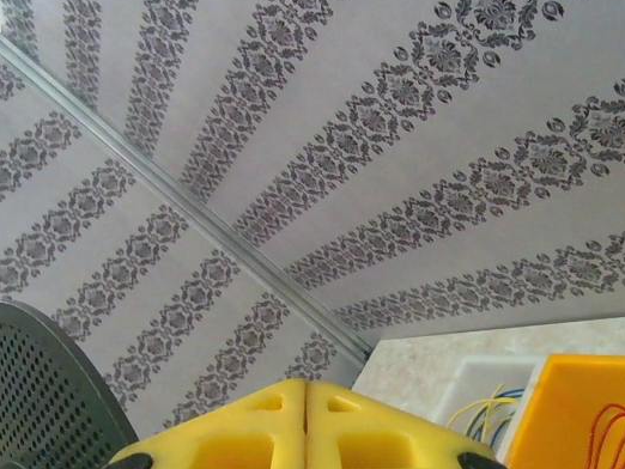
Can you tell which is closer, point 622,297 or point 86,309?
point 622,297

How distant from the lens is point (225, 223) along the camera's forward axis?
94.1cm

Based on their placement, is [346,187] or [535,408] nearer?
[535,408]

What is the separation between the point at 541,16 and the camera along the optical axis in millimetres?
338

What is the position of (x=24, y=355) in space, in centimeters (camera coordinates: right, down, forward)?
(-9.0, 3.8, 14.4)

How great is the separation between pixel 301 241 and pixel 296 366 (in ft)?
0.956

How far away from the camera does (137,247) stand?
88.9cm

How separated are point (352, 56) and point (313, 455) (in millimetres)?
450

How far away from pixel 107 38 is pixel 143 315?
475mm

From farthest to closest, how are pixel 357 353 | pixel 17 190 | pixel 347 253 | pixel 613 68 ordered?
pixel 357 353
pixel 17 190
pixel 347 253
pixel 613 68

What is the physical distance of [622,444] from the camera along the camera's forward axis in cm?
38.7

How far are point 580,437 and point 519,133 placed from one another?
27.5cm

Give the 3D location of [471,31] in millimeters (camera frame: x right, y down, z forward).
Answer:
(127, -163, 376)

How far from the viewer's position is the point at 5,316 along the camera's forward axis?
0.502ft

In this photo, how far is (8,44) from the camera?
86.1 cm

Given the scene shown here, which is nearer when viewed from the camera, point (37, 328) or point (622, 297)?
point (37, 328)

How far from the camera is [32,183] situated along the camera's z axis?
840mm

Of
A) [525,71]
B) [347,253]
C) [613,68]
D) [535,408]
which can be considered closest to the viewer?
[613,68]

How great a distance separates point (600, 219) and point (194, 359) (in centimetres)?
70.5

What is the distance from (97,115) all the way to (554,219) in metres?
0.813

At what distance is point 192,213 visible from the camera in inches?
36.61

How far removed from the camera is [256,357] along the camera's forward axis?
0.930m

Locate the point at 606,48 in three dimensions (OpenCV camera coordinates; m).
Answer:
(0.207, -0.131, 0.330)
